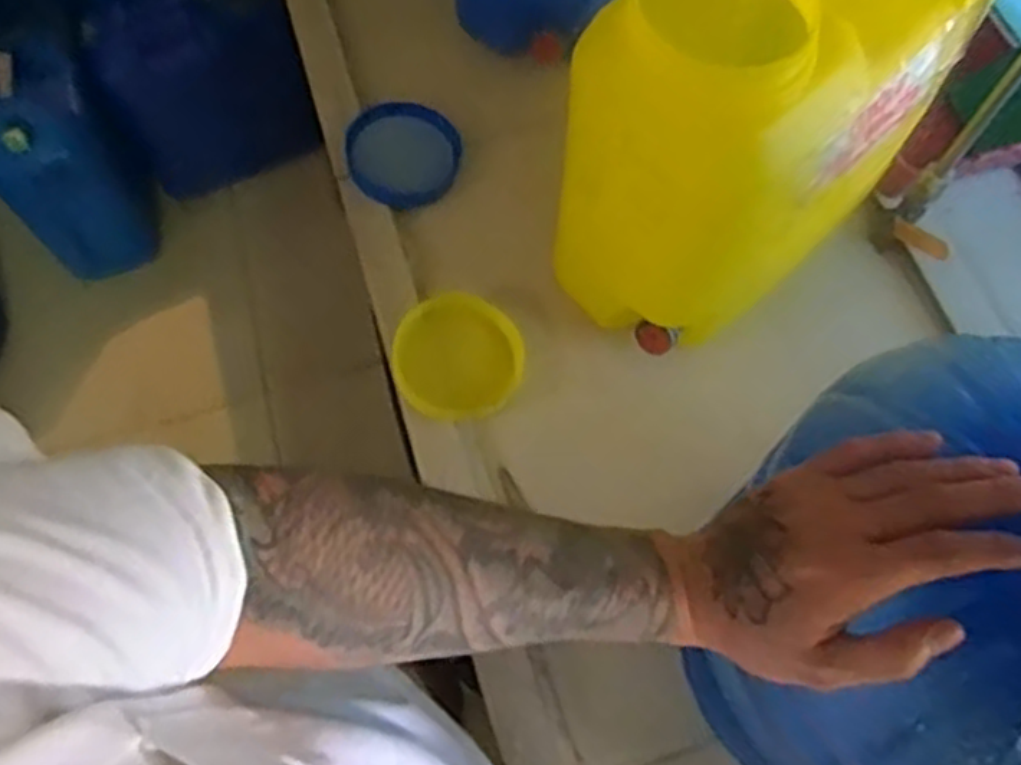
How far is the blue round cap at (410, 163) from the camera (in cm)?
96.9
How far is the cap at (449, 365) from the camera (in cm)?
86.9
